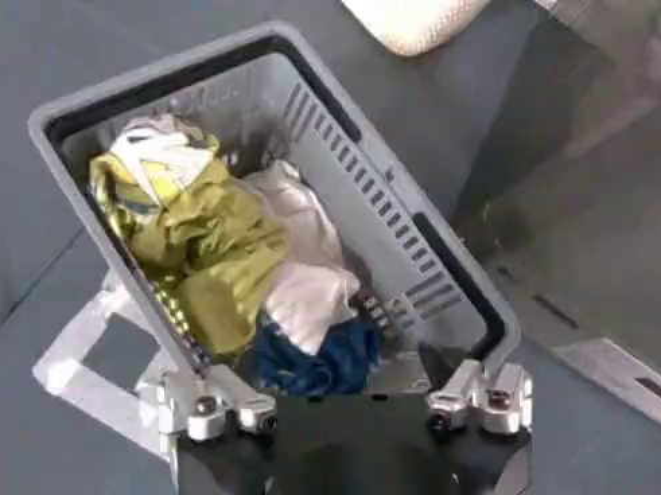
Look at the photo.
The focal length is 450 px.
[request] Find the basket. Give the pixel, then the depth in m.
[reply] <428, 276>, 0.507 m
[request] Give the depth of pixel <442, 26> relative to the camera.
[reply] Approx. 0.830 m
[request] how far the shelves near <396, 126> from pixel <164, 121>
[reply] I can't spot any shelves.
